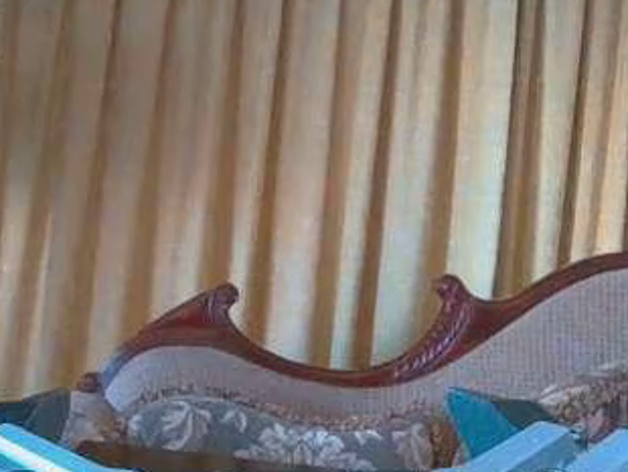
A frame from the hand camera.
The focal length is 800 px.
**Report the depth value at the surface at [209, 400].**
Roughly 1.75 m.

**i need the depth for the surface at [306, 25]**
It's roughly 2.54 m from the lens.

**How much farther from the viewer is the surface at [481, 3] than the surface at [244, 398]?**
It's 0.77 m farther away.

